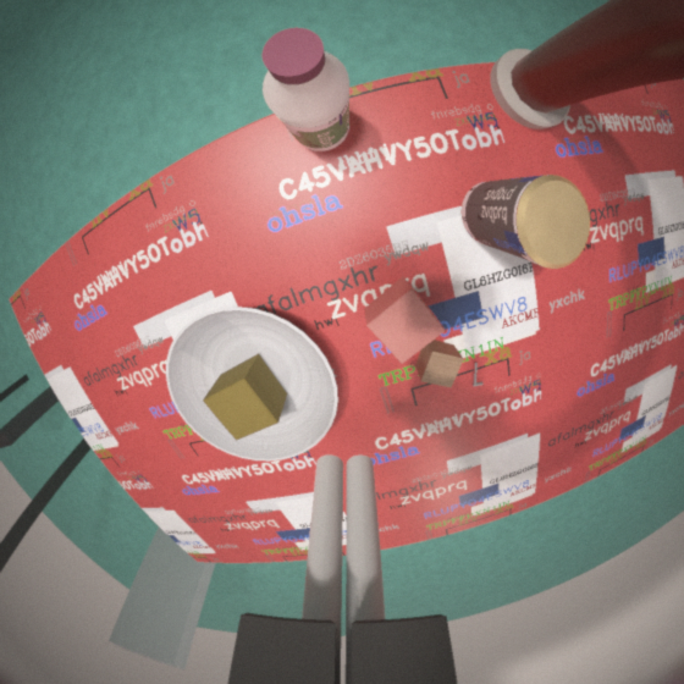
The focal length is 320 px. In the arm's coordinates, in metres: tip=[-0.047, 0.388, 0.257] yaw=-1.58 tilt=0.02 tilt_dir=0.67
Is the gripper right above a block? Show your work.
Block: at (402, 320)
Where the gripper would land: (348, 283)
Error right in the image ≈ 0.047 m
Error up in the image ≈ -0.021 m
Image right, in the arm's axes = (cos(yaw), sin(yaw)) = (cos(-1.58), sin(-1.58)) = (-0.009, -1.000)
Image up, in the arm's axes = (-sin(yaw), cos(yaw)) = (1.000, -0.009)
Move = error right × image right + error up × image up = 0.047 × (-0.009, -1.000) + (-0.021) × (1.000, -0.009) = (-0.021, -0.047) m
Target = tip + move = (-0.047, 0.388) + (-0.021, -0.047) = (-0.068, 0.341) m
Distance to move = √((-0.021)² + (-0.047)²) = 0.051 m
Lined up (within 0.02 m)? 0.051 ≥ 0.02, so no
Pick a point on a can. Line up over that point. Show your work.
Can: at (529, 218)
Where the gripper would land: (348, 283)
Error right in the image ≈ 0.117 m
Error up in the image ≈ 0.078 m
Image right, in the arm's axes = (cos(yaw), sin(yaw)) = (cos(-1.58), sin(-1.58)) = (-0.009, -1.000)
Image up, in the arm's axes = (-sin(yaw), cos(yaw)) = (1.000, -0.009)
Move = error right × image right + error up × image up = 0.117 × (-0.009, -1.000) + 0.078 × (1.000, -0.009) = (0.077, -0.118) m
Target = tip + move = (-0.047, 0.388) + (0.077, -0.118) = (0.030, 0.270) m
Distance to move = √(0.077² + (-0.118)²) = 0.141 m
Lined up to begin with (within 0.02 m)? 0.141 ≥ 0.02, so no
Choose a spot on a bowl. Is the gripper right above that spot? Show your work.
Bowl: at (283, 357)
Where the gripper would land: (348, 283)
Error right in the image ≈ -0.070 m
Error up in the image ≈ -0.081 m
Image right, in the arm's axes = (cos(yaw), sin(yaw)) = (cos(-1.58), sin(-1.58)) = (-0.009, -1.000)
Image up, in the arm's axes = (-sin(yaw), cos(yaw)) = (1.000, -0.009)
Move = error right × image right + error up × image up = -0.070 × (-0.009, -1.000) + (-0.081) × (1.000, -0.009) = (-0.080, 0.071) m
Target = tip + move = (-0.047, 0.388) + (-0.080, 0.071) = (-0.127, 0.459) m
Distance to move = √((-0.080)² + 0.071²) = 0.107 m
Lined up (within 0.02 m)? 0.107 ≥ 0.02, so no
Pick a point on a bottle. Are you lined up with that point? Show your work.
Bottle: at (304, 90)
Where the gripper would land: (348, 283)
Error right in the image ≈ -0.023 m
Error up in the image ≈ 0.143 m
Image right, in the arm's axes = (cos(yaw), sin(yaw)) = (cos(-1.58), sin(-1.58)) = (-0.009, -1.000)
Image up, in the arm's axes = (-sin(yaw), cos(yaw)) = (1.000, -0.009)
Move = error right × image right + error up × image up = -0.023 × (-0.009, -1.000) + 0.143 × (1.000, -0.009) = (0.143, 0.022) m
Target = tip + move = (-0.047, 0.388) + (0.143, 0.022) = (0.096, 0.410) m
Distance to move = √(0.143² + 0.022²) = 0.145 m
Lined up (within 0.02 m)? 0.145 ≥ 0.02, so no
